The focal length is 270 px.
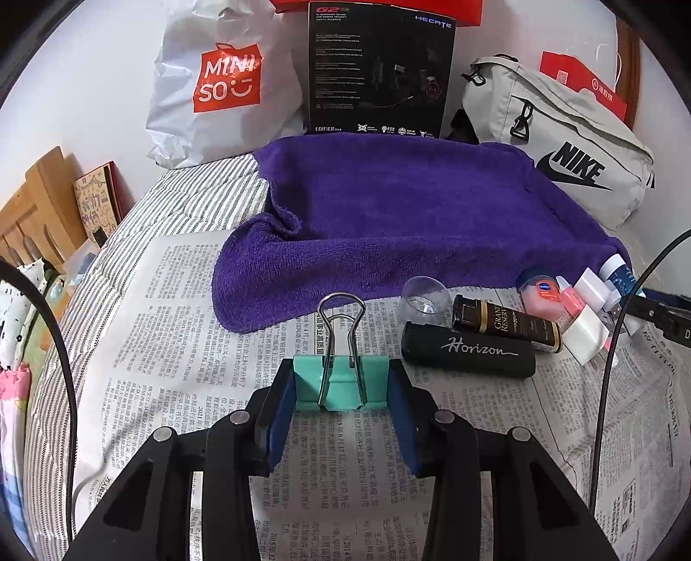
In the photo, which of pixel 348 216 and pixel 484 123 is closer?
pixel 348 216

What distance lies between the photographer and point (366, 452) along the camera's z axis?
3.91 inches

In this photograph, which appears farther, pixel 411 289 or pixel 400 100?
pixel 400 100

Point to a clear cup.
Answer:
(424, 299)

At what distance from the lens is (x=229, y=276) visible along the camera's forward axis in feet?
0.422

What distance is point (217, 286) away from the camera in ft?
0.433

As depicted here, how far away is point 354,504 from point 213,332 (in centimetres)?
11.4

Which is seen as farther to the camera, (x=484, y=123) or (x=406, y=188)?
(x=484, y=123)

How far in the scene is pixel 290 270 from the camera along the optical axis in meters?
0.130

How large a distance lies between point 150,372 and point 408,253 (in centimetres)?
15.8

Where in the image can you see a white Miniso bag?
(216, 86)

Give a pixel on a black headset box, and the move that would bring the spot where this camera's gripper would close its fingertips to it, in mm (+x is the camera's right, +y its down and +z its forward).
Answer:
(380, 73), offset (56, -359, 142)

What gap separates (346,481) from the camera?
0.296 feet

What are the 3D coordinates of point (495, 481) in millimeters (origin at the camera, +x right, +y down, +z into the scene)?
(47, 56, 57)

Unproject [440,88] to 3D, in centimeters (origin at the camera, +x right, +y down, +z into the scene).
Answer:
(15.0, -32.0, 28.5)

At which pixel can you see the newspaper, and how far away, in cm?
(181, 328), 13.7 cm

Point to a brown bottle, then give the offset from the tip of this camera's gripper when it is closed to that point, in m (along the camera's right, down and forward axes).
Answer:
(505, 323), offset (0.095, -0.021, 0.003)

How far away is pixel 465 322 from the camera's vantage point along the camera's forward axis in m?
0.136

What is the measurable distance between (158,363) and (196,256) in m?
0.088

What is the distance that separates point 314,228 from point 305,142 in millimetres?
136

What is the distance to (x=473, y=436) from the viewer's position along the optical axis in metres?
0.063

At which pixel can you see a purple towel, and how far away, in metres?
(401, 215), 0.205 metres

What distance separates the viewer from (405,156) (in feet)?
0.896
